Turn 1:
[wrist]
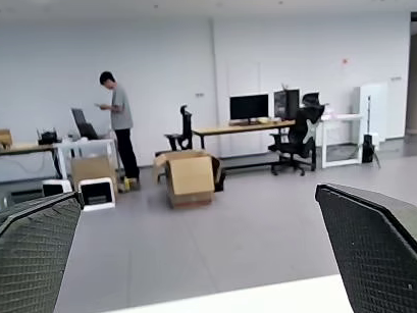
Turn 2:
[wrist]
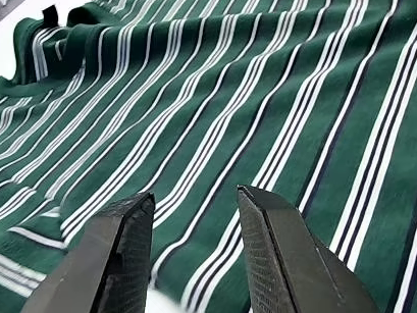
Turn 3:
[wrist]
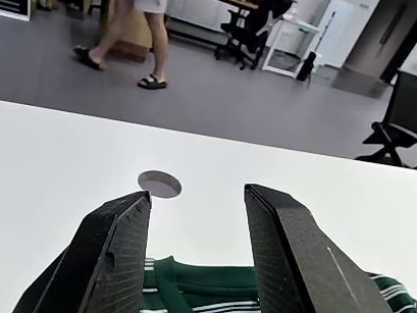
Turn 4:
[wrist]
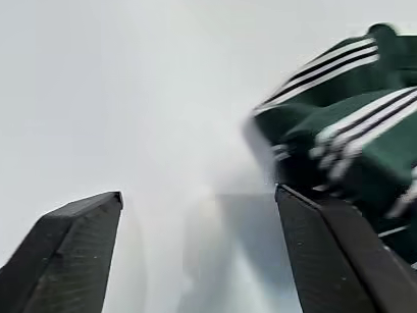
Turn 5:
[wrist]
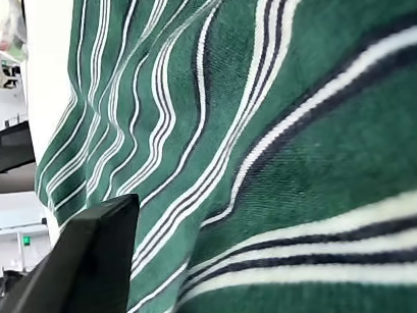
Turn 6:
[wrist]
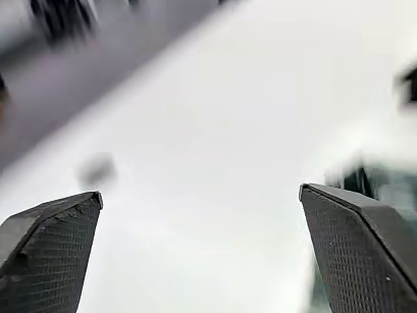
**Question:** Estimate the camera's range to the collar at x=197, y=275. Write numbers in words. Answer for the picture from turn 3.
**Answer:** twenty-eight centimetres

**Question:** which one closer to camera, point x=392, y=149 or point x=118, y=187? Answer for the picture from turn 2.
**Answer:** point x=392, y=149

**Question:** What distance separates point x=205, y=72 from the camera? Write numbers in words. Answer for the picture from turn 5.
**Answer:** twelve centimetres

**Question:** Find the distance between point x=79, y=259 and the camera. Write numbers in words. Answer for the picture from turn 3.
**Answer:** six centimetres

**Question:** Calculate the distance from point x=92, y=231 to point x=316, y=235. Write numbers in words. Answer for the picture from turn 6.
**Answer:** seven centimetres

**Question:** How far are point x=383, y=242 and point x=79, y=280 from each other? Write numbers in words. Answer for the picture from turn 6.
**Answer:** seven centimetres

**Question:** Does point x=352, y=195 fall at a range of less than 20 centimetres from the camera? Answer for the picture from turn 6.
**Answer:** yes

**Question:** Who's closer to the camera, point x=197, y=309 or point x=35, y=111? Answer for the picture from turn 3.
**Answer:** point x=197, y=309

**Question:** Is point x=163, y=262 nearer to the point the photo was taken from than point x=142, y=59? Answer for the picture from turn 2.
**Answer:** yes

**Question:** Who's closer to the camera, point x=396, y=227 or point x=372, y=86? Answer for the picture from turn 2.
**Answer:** point x=396, y=227

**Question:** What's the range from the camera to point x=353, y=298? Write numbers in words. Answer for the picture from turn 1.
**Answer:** eight centimetres

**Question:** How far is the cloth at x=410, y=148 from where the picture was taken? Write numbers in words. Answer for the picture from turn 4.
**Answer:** nine centimetres

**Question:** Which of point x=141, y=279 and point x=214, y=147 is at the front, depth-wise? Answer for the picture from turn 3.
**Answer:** point x=141, y=279

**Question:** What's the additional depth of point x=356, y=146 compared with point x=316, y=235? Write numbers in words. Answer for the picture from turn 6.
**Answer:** twenty-four centimetres

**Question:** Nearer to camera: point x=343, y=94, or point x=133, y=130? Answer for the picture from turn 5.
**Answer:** point x=343, y=94

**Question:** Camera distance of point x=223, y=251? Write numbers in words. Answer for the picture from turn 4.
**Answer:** twelve centimetres

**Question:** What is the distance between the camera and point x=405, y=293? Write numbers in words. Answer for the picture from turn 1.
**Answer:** six centimetres

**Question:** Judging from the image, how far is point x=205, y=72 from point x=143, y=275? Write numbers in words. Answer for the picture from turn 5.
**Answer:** eleven centimetres

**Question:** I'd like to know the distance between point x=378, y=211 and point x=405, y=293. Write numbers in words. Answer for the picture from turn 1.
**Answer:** two centimetres

